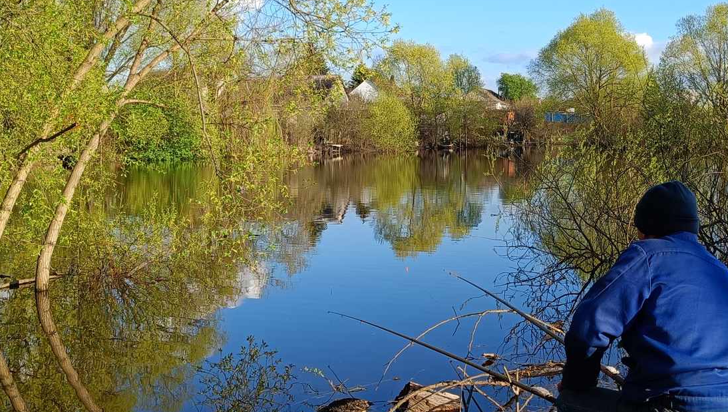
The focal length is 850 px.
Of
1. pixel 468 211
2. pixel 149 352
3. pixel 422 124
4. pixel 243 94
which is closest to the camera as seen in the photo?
pixel 149 352

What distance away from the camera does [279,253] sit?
16.1 metres

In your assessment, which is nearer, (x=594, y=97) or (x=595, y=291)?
(x=595, y=291)

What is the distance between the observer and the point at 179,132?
55.6 ft

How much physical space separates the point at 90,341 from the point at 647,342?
27.2 ft

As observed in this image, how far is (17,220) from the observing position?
1320 centimetres

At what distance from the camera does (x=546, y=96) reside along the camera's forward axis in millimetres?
53928

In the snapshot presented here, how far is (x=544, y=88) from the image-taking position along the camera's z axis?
2202 inches

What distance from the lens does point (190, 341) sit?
1015 cm

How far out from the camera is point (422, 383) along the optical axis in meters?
7.71

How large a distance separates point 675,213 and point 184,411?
17.2 feet

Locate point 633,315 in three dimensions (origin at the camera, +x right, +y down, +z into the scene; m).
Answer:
(1.11, 0.45, 3.40)

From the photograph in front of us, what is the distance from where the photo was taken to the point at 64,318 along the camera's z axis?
451 inches

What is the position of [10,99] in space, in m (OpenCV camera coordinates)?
(-3.62, -1.09, 9.17)

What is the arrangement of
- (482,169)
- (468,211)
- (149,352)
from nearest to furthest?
(149,352)
(468,211)
(482,169)

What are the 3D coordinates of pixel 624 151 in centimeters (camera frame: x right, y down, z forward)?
(356, -75, 1138)

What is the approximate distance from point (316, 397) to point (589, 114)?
6884 millimetres

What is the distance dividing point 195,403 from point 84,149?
4530 millimetres

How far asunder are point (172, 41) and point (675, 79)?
7188 millimetres

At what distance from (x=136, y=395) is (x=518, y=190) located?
17.1 metres

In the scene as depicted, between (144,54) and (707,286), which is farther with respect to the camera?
(144,54)

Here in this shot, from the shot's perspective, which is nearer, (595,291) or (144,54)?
(595,291)

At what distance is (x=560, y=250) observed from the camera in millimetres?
13195
